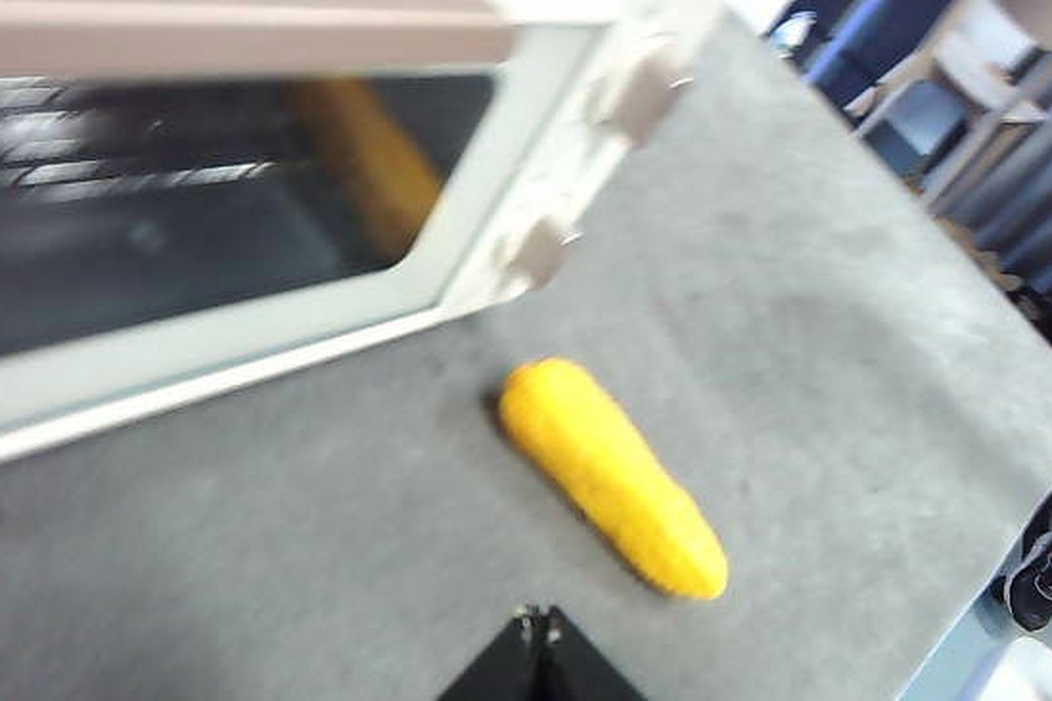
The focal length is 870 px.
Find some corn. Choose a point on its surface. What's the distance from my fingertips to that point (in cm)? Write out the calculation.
Where the fingertips would meet: pixel (546, 669), depth ≈ 12.3 cm
Corn: pixel (566, 422), depth ≈ 38.0 cm
Forward = object depth − fingertip depth = 38.0 − 12.3 = 25.7 cm
Right of the fingertips ≈ 1.1 cm
Down from the fingertips ≈ -4.6 cm
Total distance = √(forward² + right² + down²) = √(25.7² + 1.1² + (-4.6)²) = 26.1 cm
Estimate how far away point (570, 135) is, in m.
0.320
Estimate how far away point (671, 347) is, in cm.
50.7
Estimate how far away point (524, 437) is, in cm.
39.0
